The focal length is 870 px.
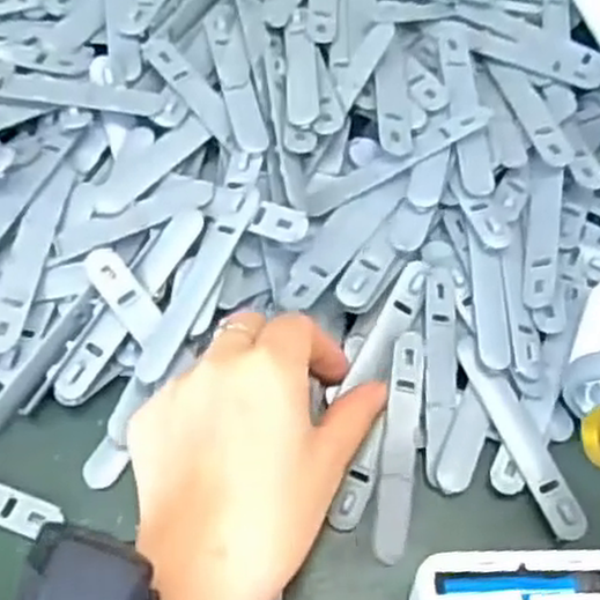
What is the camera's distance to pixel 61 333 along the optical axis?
37.0 centimetres

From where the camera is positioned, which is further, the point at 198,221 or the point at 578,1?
the point at 578,1

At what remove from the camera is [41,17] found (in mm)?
453

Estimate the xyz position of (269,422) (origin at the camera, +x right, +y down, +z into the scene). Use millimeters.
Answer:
(-10, 41, 290)

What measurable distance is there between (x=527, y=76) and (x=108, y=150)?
210 millimetres

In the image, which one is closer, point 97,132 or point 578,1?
point 97,132

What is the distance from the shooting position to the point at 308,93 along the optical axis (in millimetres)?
419

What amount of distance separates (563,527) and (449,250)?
132 mm

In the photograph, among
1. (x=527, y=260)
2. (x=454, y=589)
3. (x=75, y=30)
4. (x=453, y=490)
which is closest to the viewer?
(x=454, y=589)

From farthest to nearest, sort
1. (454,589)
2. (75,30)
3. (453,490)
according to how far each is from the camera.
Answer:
(75,30)
(453,490)
(454,589)

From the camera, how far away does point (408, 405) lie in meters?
0.363

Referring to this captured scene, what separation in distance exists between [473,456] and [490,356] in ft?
0.142

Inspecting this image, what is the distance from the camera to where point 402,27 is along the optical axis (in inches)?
17.82

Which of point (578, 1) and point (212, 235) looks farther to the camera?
point (578, 1)

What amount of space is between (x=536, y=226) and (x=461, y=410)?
9.7cm

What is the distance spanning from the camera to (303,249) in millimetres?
386

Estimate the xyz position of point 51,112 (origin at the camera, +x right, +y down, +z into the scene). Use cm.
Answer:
(-11.5, -8.6, 41.7)

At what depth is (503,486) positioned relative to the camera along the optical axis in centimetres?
35.2

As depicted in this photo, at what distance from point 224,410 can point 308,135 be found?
0.154m

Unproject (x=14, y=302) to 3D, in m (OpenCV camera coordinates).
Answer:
(-0.118, 0.001, 0.366)

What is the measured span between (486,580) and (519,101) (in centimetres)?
23.9

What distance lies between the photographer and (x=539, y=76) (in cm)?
44.1

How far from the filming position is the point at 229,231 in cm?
37.6
